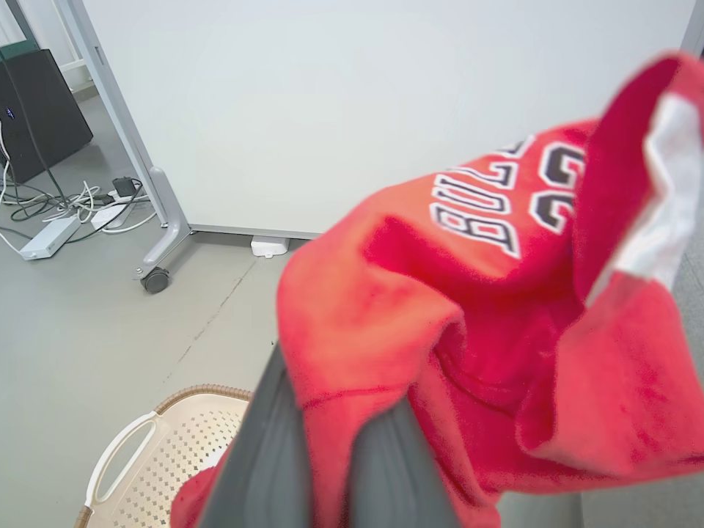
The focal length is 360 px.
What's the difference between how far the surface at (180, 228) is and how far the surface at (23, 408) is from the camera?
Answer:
275 millimetres.
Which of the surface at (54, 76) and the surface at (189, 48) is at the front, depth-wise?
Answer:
The surface at (189, 48).
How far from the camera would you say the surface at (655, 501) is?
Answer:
246 millimetres.
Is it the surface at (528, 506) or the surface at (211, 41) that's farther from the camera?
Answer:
The surface at (211, 41).
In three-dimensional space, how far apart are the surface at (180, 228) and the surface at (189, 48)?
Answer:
440 millimetres.
